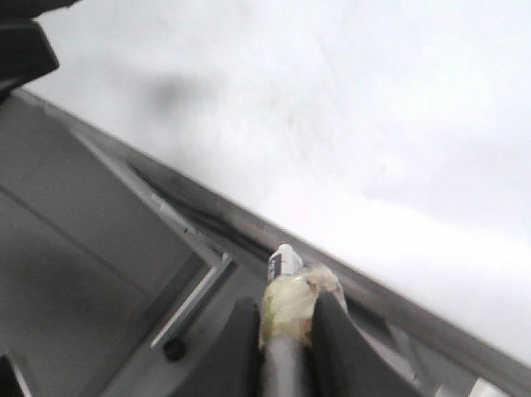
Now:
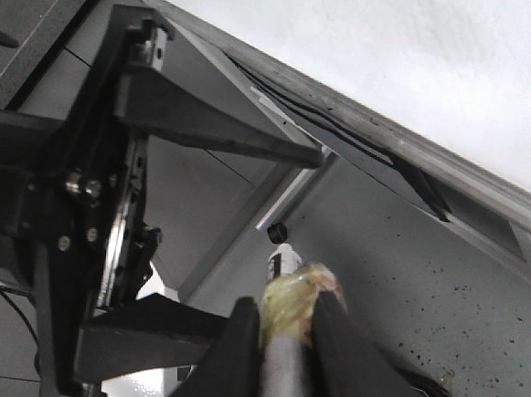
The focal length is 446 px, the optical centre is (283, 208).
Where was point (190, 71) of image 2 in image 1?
[88, 182]
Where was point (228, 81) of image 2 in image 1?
[128, 193]
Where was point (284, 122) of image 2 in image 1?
[185, 230]
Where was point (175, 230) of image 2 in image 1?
[55, 351]
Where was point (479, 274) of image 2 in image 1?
hidden
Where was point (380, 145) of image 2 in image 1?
[266, 245]
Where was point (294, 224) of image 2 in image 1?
[193, 340]
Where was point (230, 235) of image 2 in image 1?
[120, 355]
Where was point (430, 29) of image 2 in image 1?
[299, 149]
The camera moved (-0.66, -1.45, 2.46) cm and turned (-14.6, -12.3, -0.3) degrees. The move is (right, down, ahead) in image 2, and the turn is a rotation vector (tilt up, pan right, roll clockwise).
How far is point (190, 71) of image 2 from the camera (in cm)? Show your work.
Match in image 1: (88, 182)
Lens distortion: small
With the camera's turn undone = (88, 182) rotated by (14.6, 12.3, 0.3) degrees = (188, 68)
Disparity in y = 68 - 71 = -3 px, too small to triangulate
Estimated depth ≈ 102.2 cm
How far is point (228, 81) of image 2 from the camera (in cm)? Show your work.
Match in image 1: (128, 193)
Lens distortion: small
With the camera's turn undone = (128, 193) rotated by (14.6, 12.3, 0.3) degrees = (226, 78)
Disparity in y = 78 - 81 = -3 px, too small to triangulate
Estimated depth ≈ 108.8 cm
